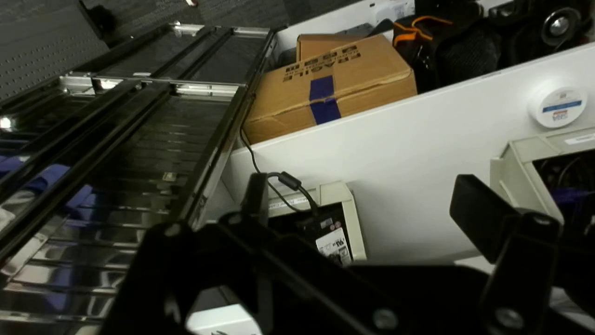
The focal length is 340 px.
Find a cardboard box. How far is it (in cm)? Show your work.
Pixel: (350, 80)
Opposite edges: (251, 110), (405, 62)
Size in the image = √((405 - 251)² + (110 - 62)²) = 161 px
Actual size ≈ 32.4 cm
Depth = focal length × actual size / size in the image = 340 × 32.4 / 161 = 68.4 cm
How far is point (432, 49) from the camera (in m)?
0.611
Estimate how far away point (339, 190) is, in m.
0.554
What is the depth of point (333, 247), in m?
0.502
